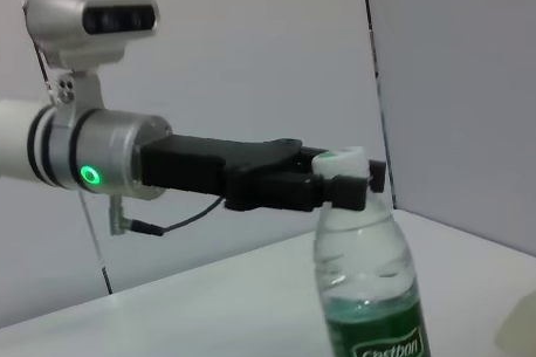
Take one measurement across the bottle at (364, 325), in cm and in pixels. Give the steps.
Real size ≈ 5.7 cm
Opposite edges: (329, 333), (421, 314)
Size in the image = √((421 − 329)² + (333 − 314)²) = 94 px
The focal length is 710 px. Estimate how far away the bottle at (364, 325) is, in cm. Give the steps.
Distance = focal length × real size ÷ size in the image = 710 × 5.7 ÷ 94 = 43.1 cm
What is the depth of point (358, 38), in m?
0.890
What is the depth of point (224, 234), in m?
0.917
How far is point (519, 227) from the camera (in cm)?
74.6
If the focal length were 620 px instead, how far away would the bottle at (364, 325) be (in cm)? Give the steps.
Distance = focal length × real size ÷ size in the image = 620 × 5.7 ÷ 94 = 37.6 cm
